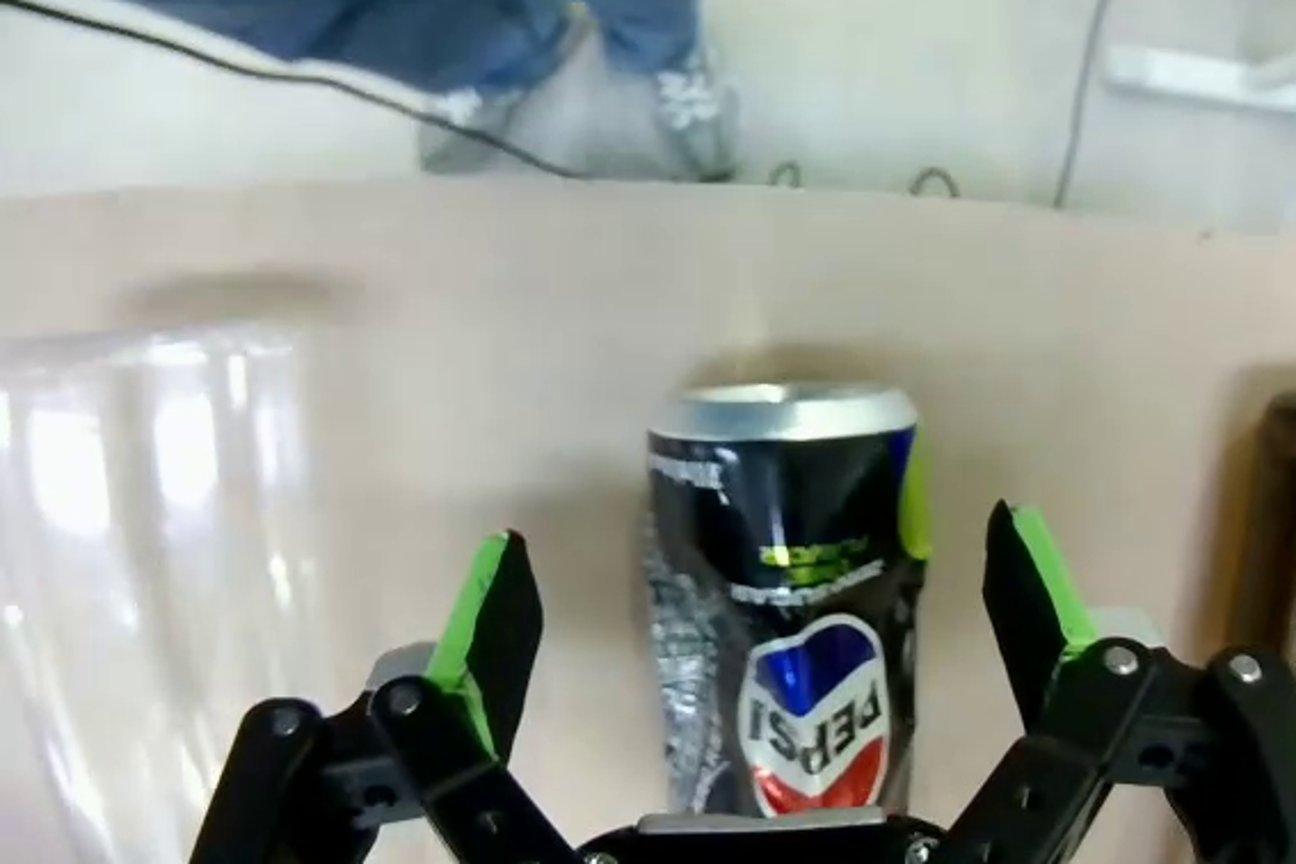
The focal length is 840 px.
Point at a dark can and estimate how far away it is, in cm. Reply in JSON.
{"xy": [789, 515], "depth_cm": 13.5}
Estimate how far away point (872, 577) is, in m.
0.140
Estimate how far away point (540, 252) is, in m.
0.181
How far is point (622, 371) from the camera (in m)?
0.182
